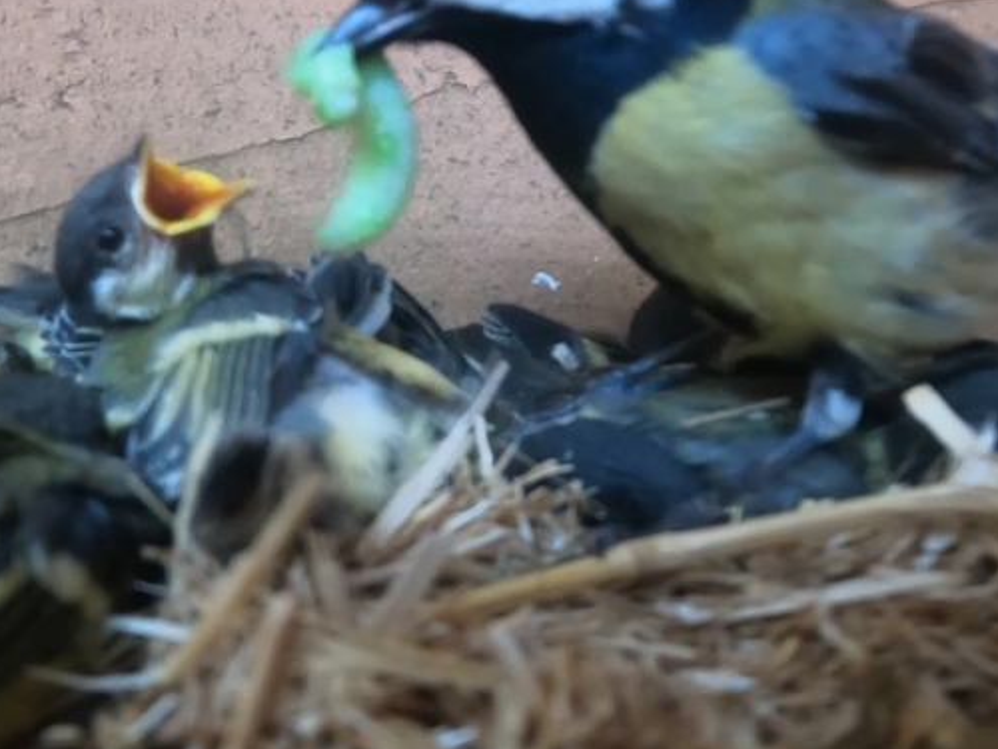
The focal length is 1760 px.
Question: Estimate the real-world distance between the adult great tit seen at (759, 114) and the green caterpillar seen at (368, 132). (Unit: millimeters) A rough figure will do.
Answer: 42 mm

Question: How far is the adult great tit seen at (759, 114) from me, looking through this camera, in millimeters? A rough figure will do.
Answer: 181 mm

